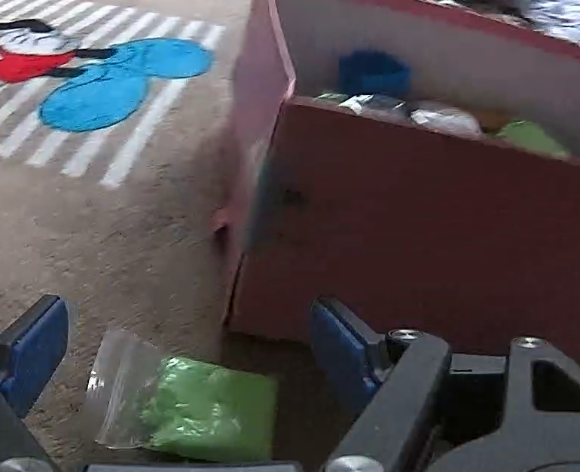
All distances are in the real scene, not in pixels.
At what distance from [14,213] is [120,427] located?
13.3 centimetres

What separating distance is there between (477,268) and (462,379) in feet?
0.441

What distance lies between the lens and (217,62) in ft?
1.503

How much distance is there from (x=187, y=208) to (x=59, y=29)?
0.887ft

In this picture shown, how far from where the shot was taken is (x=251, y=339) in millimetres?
242

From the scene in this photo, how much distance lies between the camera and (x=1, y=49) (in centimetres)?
39.8

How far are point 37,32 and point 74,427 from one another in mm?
381

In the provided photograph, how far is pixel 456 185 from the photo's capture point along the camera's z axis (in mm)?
192

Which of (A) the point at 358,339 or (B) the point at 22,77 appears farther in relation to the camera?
(B) the point at 22,77

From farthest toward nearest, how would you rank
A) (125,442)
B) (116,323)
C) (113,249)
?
1. (113,249)
2. (116,323)
3. (125,442)

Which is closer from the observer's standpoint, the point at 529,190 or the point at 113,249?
the point at 529,190

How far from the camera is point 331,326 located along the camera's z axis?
124 millimetres

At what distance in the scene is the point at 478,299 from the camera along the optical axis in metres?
0.231

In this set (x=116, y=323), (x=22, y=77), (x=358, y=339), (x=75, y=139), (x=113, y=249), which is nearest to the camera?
(x=358, y=339)

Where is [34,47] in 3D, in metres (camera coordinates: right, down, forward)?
(-0.208, -0.153, 0.411)

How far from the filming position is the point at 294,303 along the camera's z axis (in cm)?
22.6

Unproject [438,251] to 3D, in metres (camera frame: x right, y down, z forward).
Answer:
(0.057, 0.007, 0.211)

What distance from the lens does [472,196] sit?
0.640 ft

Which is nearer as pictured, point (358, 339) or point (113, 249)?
point (358, 339)

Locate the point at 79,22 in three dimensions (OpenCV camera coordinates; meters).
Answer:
(-0.192, -0.196, 0.469)

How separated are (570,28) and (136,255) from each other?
934 mm

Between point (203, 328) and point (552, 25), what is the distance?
0.899 metres

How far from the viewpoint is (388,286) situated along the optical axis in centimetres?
22.2
